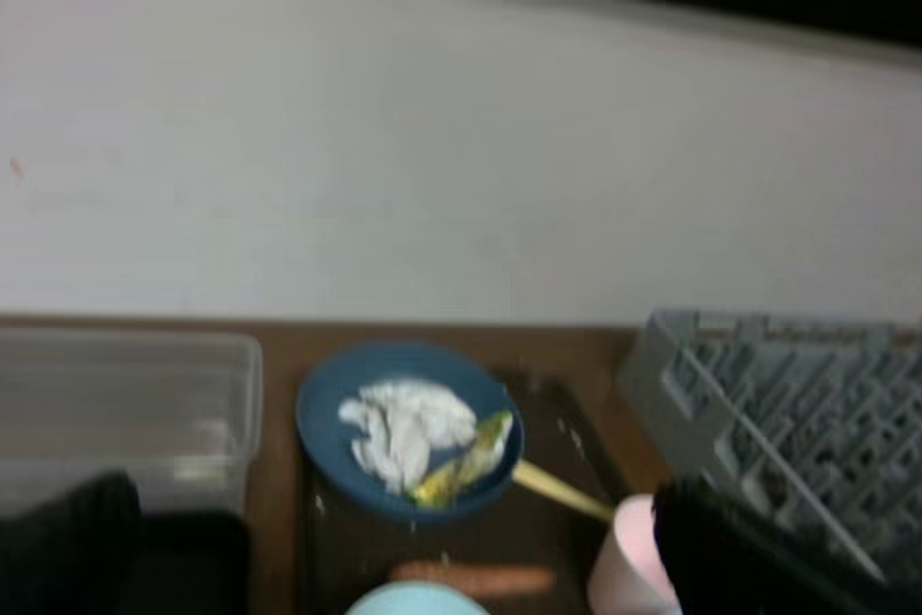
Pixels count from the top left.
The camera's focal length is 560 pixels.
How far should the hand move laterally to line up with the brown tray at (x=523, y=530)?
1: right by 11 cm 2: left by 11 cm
1
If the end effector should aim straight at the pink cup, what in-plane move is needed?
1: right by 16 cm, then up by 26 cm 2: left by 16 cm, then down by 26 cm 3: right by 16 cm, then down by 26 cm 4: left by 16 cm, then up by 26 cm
3
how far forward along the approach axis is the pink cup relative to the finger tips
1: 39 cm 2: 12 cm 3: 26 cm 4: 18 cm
4
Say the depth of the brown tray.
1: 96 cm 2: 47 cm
2
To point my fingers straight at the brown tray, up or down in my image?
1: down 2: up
1
